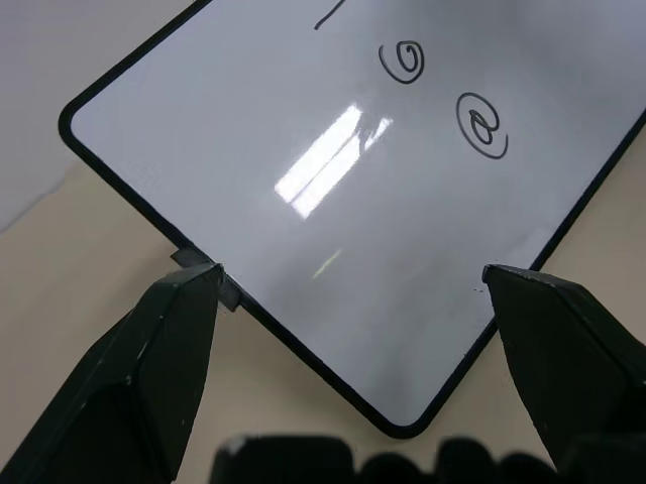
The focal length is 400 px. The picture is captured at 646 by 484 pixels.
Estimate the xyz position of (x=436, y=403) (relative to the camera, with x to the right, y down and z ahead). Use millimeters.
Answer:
(44, 63, 156)

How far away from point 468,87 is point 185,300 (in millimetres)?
170

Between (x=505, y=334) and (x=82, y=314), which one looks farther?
(x=82, y=314)

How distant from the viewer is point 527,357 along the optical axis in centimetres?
8.6

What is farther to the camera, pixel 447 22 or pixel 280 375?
pixel 447 22

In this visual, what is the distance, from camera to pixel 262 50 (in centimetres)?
18.0

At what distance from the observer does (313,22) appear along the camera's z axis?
0.186 m

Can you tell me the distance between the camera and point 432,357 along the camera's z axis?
160 mm

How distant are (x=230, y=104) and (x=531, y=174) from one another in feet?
0.458

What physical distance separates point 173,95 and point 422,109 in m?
0.111

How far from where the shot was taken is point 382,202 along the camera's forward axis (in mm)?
171

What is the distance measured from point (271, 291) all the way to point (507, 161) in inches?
4.81

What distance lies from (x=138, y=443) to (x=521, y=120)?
7.79 inches

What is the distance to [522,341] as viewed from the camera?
0.088 metres

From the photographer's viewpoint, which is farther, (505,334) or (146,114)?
(146,114)

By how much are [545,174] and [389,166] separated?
7.5cm

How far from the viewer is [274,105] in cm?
17.5

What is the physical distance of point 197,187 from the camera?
16.3cm

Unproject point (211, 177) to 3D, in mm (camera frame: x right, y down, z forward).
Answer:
(-46, -28, 164)

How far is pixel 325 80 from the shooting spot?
0.181m

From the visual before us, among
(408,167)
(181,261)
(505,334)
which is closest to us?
(505,334)

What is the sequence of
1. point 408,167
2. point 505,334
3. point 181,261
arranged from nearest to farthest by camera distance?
point 505,334
point 181,261
point 408,167

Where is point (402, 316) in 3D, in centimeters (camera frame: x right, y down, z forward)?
(3.2, 2.9, 16.2)
